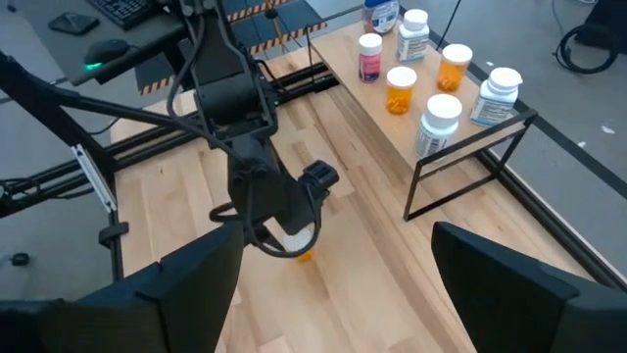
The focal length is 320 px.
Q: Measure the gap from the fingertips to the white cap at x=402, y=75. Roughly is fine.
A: 45 centimeters.
